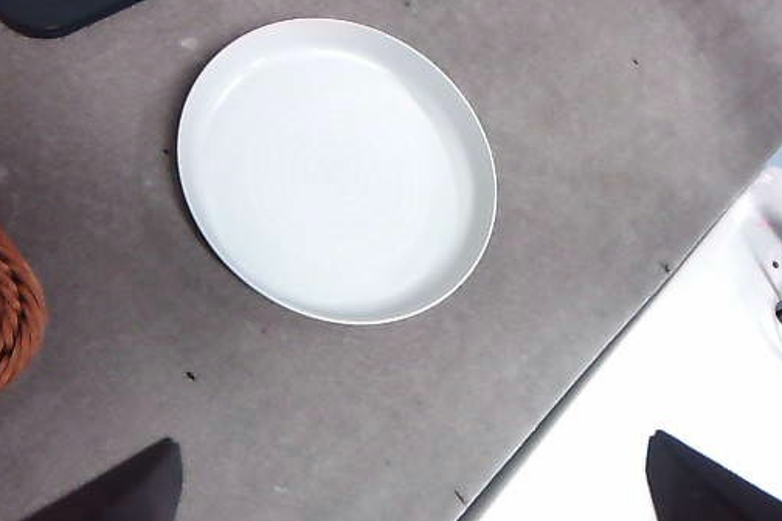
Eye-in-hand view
The gap from the gripper tips to the plate located at [337, 166] is around 12.3 in.
